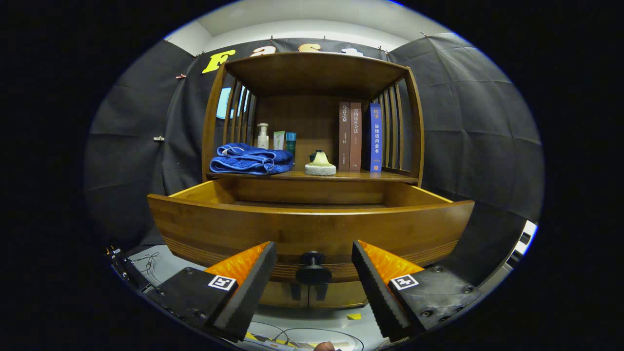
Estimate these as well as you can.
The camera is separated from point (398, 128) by 43 cm.
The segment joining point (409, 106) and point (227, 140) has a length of 112 cm.
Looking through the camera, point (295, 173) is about 38 cm away.
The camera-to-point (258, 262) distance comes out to 10 cm.
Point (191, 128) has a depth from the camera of 86 cm.
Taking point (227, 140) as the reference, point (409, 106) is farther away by 43 cm.
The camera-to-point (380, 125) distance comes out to 47 cm.
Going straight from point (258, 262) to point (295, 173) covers 30 cm.
